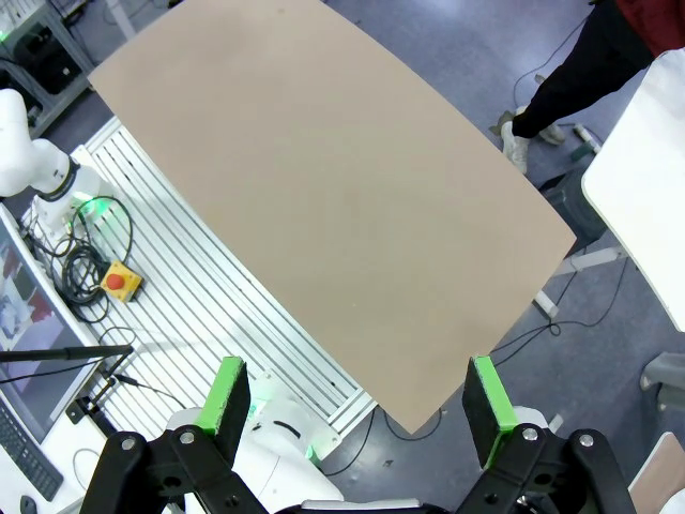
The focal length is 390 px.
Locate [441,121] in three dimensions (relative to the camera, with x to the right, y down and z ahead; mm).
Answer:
(226, -331, 838)

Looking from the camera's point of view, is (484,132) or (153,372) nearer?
(153,372)

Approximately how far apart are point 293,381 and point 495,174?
0.664 metres

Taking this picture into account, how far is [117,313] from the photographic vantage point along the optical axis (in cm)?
85.7

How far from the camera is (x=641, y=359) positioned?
66.97 inches

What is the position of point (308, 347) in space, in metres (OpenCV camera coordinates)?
(-0.080, 0.190, 0.876)

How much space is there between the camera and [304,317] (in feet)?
2.467

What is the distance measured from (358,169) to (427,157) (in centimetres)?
15.9

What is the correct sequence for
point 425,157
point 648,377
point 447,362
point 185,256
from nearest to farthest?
point 447,362
point 425,157
point 185,256
point 648,377

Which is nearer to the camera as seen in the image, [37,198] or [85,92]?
[37,198]

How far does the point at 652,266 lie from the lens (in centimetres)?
83.8

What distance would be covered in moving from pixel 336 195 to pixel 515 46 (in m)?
1.982

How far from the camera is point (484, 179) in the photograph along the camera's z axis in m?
0.823

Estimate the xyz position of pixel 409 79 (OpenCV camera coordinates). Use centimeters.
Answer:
(15.7, -44.3, 85.0)

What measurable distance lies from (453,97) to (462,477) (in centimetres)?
188.2

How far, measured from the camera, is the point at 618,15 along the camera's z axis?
0.782m

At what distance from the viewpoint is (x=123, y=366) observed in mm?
839

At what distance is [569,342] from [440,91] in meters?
1.444

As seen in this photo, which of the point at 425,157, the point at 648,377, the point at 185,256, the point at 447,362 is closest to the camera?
the point at 447,362

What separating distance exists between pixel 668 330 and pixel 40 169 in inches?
114.59

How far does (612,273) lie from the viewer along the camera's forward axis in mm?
1761

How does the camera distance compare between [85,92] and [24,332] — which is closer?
[24,332]

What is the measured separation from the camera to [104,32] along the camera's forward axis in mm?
1774
